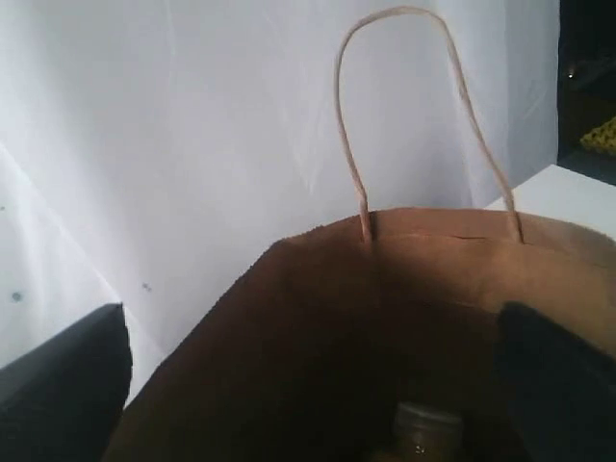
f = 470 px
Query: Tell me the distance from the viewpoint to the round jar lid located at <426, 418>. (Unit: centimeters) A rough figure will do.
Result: About 27 cm.
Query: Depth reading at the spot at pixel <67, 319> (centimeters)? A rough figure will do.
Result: About 48 cm.
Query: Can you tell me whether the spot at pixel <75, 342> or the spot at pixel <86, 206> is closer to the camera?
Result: The spot at pixel <75, 342>.
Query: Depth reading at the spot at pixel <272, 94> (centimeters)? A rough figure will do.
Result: About 50 cm.
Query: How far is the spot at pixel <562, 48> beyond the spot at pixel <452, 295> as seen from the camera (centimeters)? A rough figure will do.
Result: About 46 cm.
